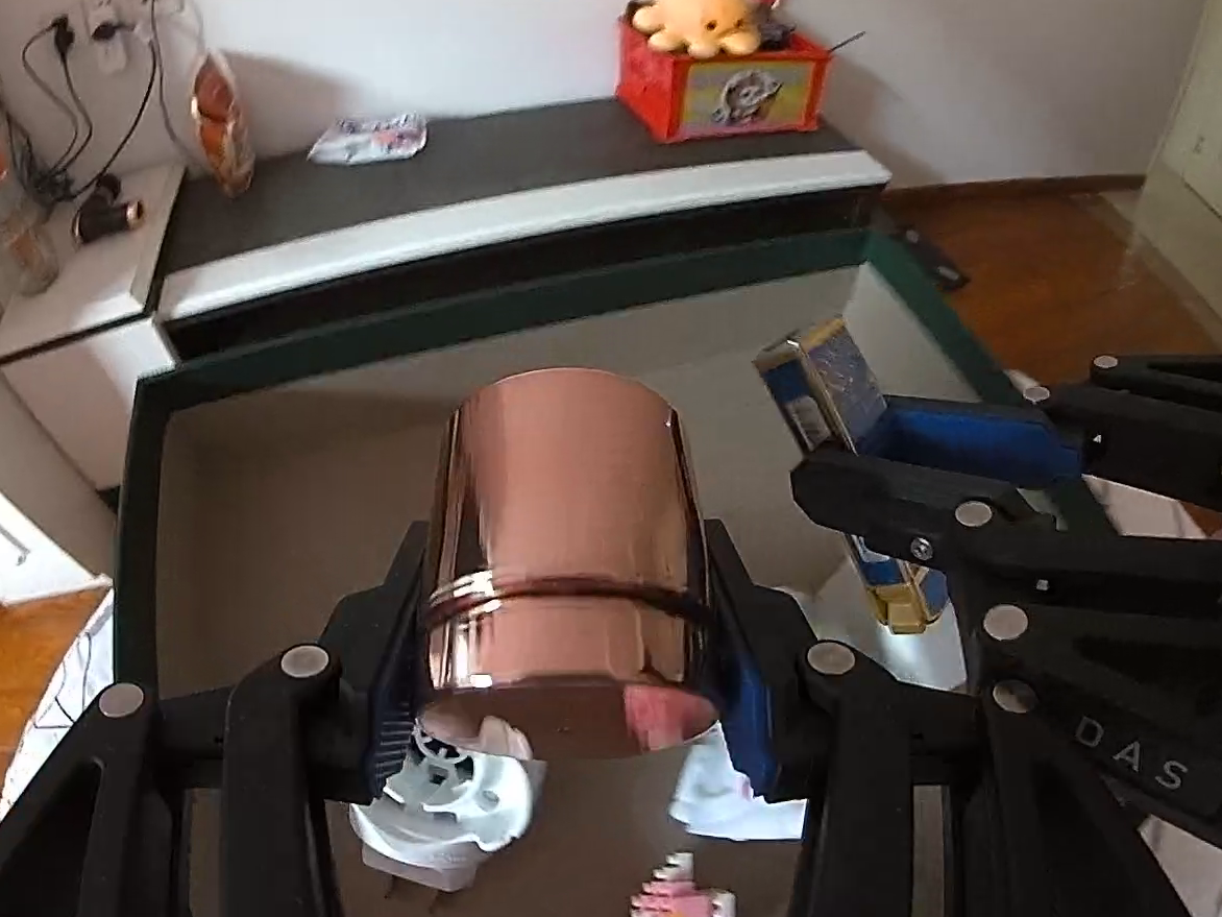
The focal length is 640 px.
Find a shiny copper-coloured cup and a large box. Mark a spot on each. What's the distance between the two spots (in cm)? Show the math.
Shiny copper-coloured cup: pixel (566, 577), depth ≈ 7.7 cm
Large box: pixel (682, 96), depth ≈ 93.7 cm
Difference across the image ≈ 49.9 cm
Depth difference = 93.7 - 7.7 = 86.0 cm
Total distance = √(difference across the image² + depth difference²) = √(49.9² + 86.0²) = 99.4 cm
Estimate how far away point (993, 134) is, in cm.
148.9
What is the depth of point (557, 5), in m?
0.969
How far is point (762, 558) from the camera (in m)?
0.197
